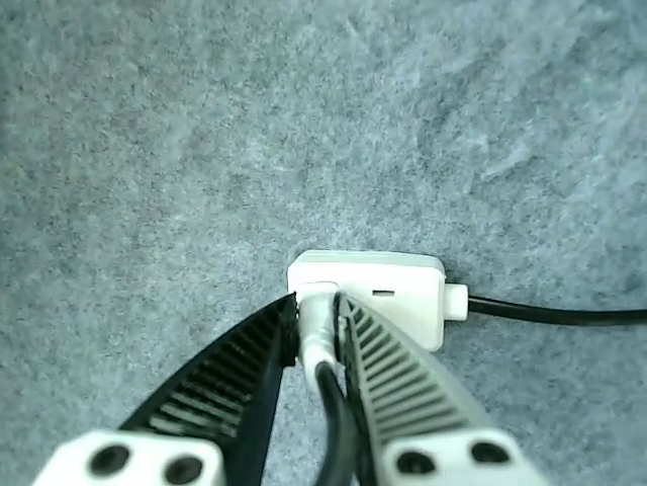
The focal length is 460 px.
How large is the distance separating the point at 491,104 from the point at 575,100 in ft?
0.089

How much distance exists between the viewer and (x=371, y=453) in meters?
0.079

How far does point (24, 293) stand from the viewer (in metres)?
0.214

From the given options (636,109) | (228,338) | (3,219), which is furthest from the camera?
(3,219)

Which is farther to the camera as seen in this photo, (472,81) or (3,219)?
(3,219)

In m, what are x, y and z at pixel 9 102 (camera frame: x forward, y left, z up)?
(0.192, 0.132, 0.059)

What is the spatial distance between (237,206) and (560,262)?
126 millimetres

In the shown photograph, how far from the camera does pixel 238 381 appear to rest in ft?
0.321

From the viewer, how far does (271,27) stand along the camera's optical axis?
6.57 inches

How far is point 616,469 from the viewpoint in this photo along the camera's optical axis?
0.601 ft

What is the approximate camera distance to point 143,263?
200 millimetres

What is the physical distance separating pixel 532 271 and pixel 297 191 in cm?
9.4

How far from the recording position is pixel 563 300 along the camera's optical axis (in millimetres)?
173

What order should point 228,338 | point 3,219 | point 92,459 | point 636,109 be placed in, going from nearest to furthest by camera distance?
point 92,459
point 228,338
point 636,109
point 3,219

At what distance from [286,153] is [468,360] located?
0.108 m

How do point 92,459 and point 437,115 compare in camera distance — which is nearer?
point 92,459

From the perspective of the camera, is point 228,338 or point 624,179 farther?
point 624,179

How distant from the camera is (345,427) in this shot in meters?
0.092

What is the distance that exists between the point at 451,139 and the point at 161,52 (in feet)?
0.377

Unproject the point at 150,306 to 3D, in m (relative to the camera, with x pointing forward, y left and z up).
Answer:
(0.205, 0.078, -0.028)

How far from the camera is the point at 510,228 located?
170 millimetres

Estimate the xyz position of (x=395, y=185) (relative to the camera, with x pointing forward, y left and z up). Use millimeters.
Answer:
(173, -27, 22)
